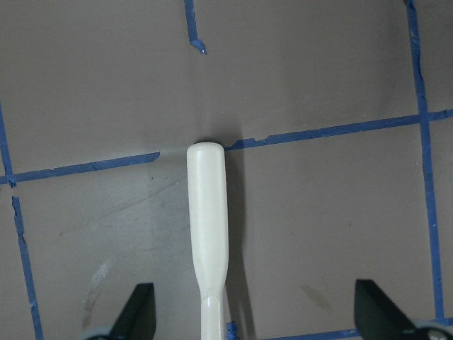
the white brush handle at (207, 180) left/right from fingers: Left: 3 cm
wrist cam up-down from the tool axis to the white brush handle at (207, 180): Up: 3 cm
axial distance tip to the white brush handle at (207, 180): 17 cm
